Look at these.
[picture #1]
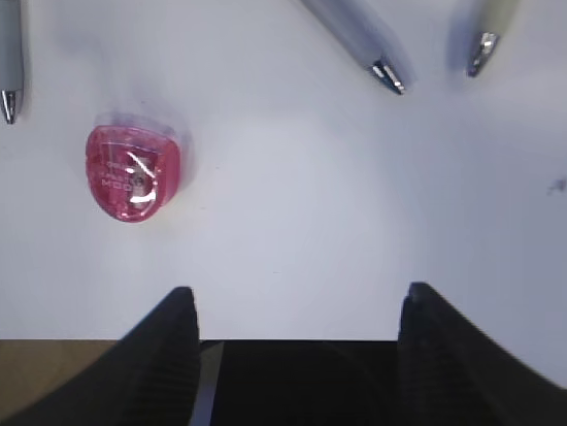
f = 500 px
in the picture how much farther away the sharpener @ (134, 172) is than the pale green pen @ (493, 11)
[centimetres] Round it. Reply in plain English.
The difference in camera distance, the sharpener @ (134, 172) minus the pale green pen @ (493, 11), is 5 cm.

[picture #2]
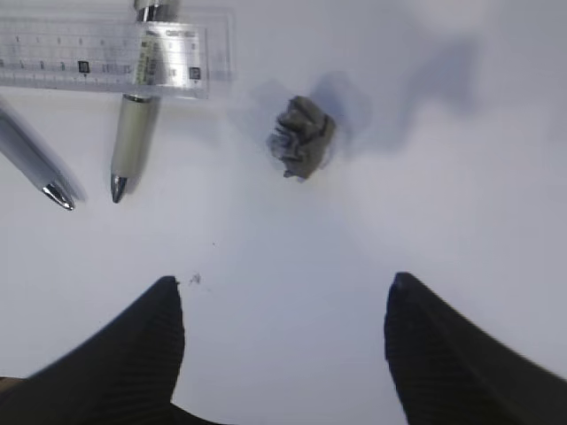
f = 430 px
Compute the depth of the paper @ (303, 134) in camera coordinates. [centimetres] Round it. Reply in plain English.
Judging by eye, the paper @ (303, 134) is 17 cm from the camera.

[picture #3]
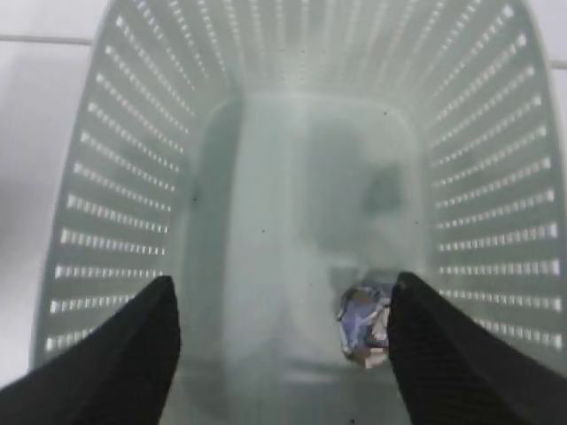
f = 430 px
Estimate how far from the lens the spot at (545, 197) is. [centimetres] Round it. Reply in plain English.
The picture puts the spot at (545, 197) at a depth of 14 cm.

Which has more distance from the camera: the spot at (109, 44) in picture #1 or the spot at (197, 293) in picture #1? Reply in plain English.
Of the spot at (197, 293) in picture #1 and the spot at (109, 44) in picture #1, the one with the larger depth is the spot at (197, 293) in picture #1.

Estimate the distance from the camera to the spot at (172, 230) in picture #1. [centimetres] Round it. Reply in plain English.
The camera depth at the spot at (172, 230) in picture #1 is 25 cm.

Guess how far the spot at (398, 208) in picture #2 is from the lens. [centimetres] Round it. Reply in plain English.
The spot at (398, 208) in picture #2 appears at a camera distance of 20 cm.

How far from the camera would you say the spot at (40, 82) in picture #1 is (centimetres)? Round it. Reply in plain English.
Along the camera's viewing axis, the spot at (40, 82) in picture #1 is 23 cm out.

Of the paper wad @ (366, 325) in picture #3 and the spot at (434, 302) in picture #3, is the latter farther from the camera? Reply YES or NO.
NO

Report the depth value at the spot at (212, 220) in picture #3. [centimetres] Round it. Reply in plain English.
Looking through the camera, the spot at (212, 220) in picture #3 is about 22 cm away.

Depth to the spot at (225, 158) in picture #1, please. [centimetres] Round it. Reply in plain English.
Measured from the camera, the spot at (225, 158) in picture #1 is 23 cm away.

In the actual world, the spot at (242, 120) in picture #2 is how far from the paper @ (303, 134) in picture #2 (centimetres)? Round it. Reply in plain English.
Measured point to point, the spot at (242, 120) in picture #2 and the paper @ (303, 134) in picture #2 are 4 cm apart.

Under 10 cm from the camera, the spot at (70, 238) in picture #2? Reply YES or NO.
NO

